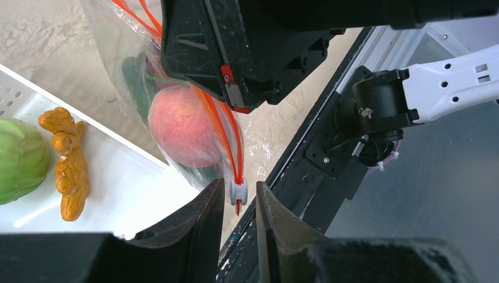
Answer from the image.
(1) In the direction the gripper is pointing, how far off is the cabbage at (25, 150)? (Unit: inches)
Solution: 3.8 in.
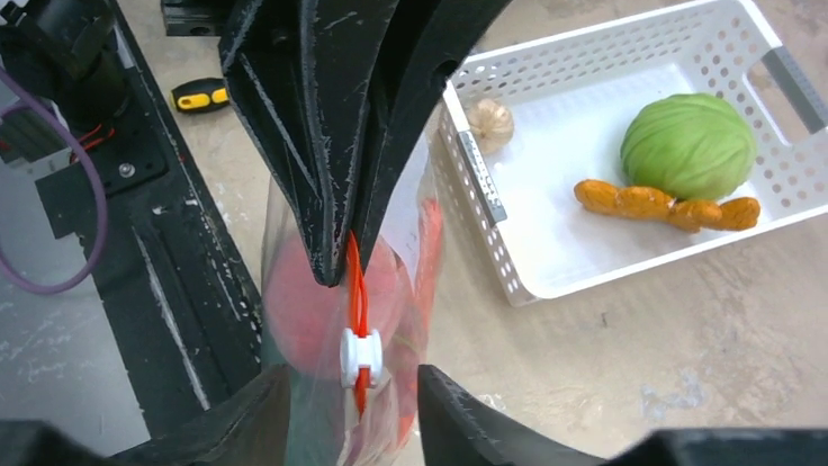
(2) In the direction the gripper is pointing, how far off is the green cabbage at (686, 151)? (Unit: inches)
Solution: 9.9 in.
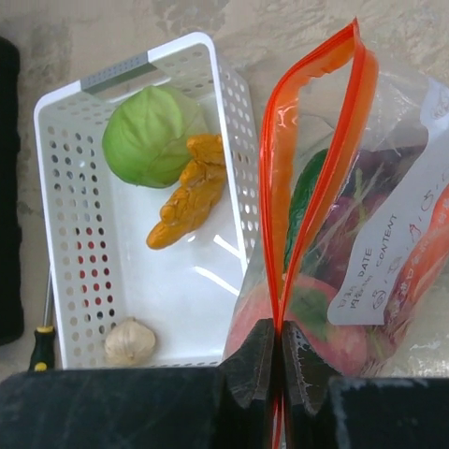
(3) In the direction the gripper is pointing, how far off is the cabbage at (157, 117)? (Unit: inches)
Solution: 9.3 in.
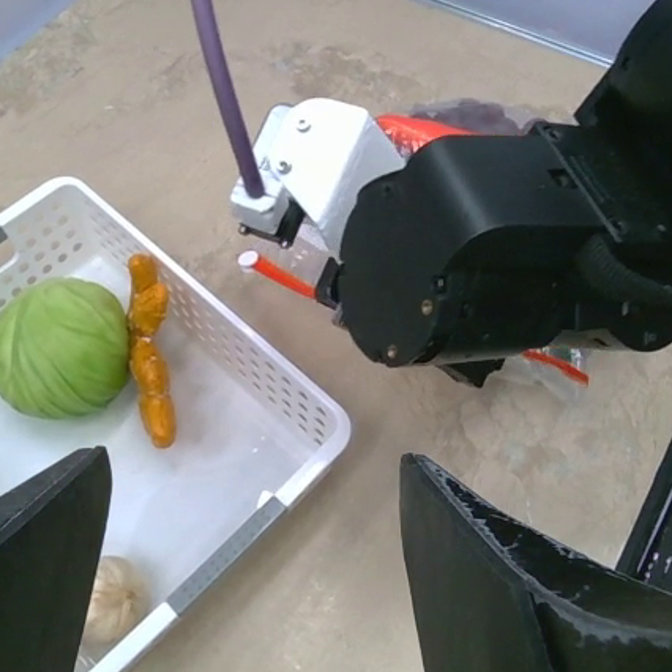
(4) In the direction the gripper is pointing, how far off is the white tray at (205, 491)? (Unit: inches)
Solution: 6.2 in.
